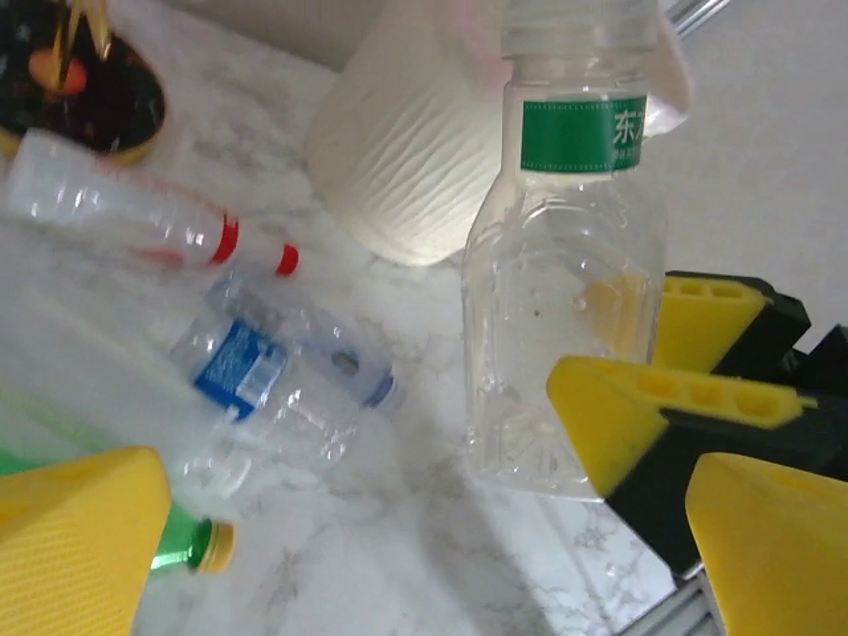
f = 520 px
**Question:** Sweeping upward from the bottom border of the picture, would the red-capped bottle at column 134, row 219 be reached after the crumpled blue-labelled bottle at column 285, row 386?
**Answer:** yes

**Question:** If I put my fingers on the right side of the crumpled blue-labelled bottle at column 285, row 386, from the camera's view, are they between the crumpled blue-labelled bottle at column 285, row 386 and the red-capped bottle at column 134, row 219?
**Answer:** no

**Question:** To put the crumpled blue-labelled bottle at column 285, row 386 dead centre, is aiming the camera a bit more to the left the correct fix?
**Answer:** yes

